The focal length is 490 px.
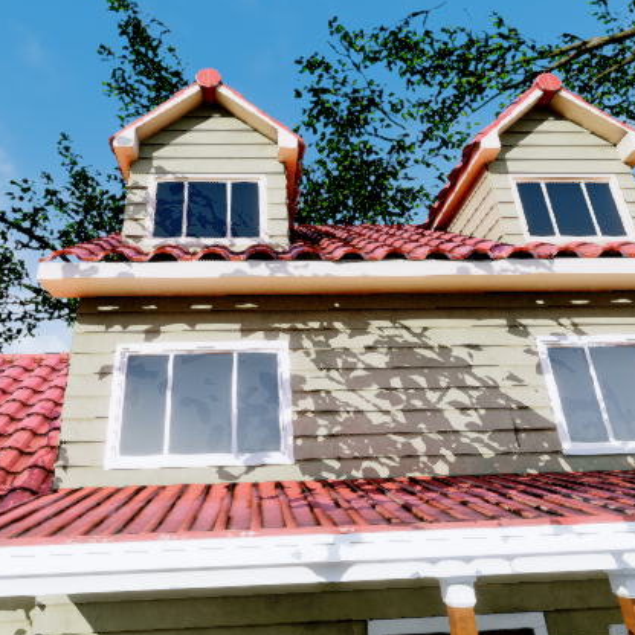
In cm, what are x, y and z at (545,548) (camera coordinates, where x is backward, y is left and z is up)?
(-331, -146, -149)

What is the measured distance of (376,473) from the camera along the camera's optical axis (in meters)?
5.33

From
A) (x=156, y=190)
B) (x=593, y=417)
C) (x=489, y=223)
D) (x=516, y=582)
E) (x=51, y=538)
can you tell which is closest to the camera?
(x=51, y=538)

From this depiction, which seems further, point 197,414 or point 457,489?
point 197,414

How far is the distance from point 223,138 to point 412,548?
574cm

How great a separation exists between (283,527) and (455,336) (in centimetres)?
357

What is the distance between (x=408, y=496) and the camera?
429 cm

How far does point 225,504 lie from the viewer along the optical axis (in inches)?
155

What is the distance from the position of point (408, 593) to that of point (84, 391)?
3970mm

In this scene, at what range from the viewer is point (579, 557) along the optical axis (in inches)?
133

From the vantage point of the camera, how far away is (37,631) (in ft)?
14.4

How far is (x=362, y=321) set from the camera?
599 centimetres

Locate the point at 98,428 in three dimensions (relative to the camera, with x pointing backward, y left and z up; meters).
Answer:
(-5.13, 2.39, -1.20)

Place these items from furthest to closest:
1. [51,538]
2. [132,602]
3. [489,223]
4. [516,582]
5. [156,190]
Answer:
[489,223] > [156,190] > [516,582] > [132,602] > [51,538]

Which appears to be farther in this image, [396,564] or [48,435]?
[48,435]

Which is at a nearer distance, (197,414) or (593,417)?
(197,414)

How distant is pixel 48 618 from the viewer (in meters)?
4.43

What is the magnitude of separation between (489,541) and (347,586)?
2.16m

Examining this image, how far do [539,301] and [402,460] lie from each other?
2.73 meters

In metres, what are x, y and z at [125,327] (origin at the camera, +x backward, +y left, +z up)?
(-5.59, 2.27, -0.11)

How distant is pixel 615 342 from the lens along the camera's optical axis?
20.7 ft

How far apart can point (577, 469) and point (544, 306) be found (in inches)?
77.0

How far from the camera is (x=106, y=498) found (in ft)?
14.0
